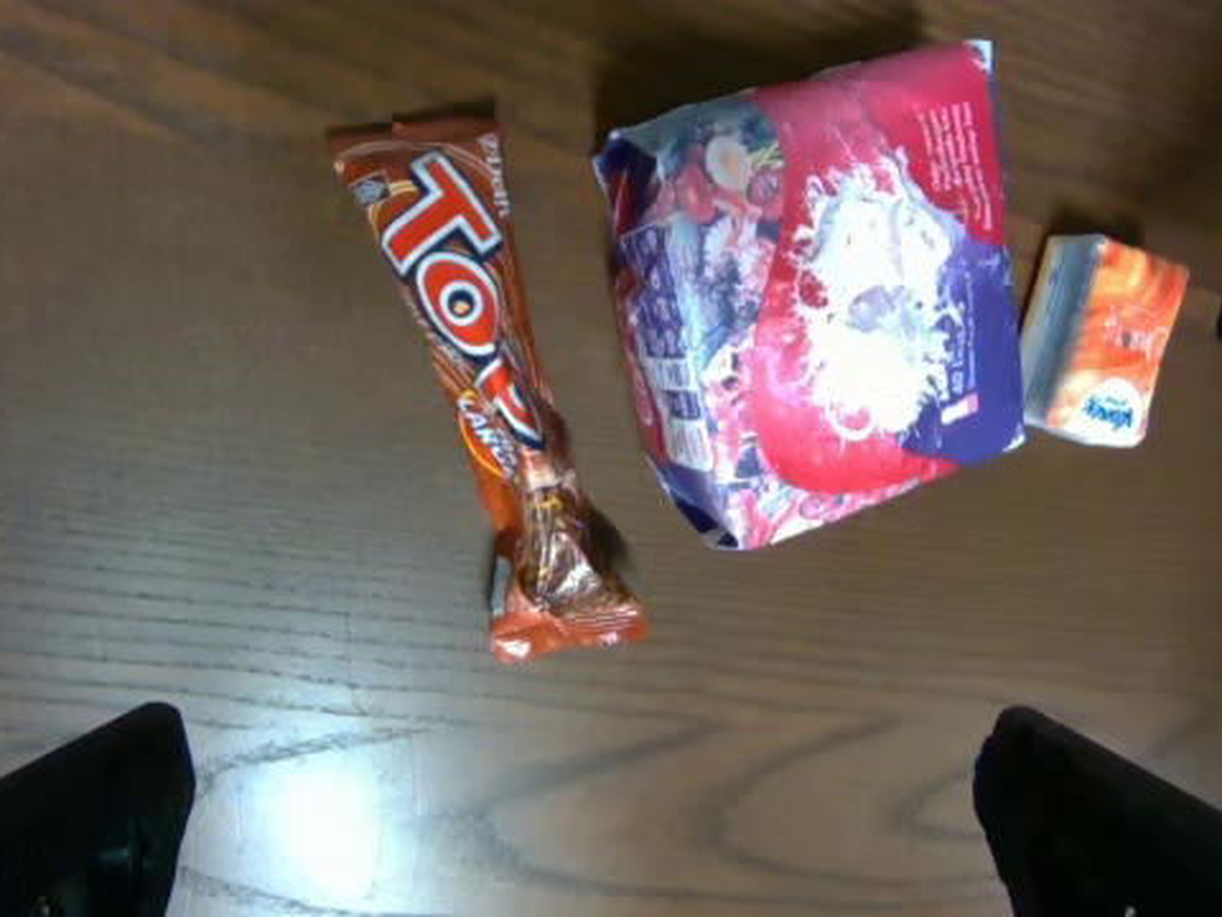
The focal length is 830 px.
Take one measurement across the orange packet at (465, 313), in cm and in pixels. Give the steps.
Actual size ≈ 17.0 cm
Edge pixels: (408, 123), (565, 645)
Apparent size = √((565 - 408)² + (645 - 123)²) = 545 px
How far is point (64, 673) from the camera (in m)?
0.25
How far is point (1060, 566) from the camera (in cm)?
36.8
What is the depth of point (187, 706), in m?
0.26
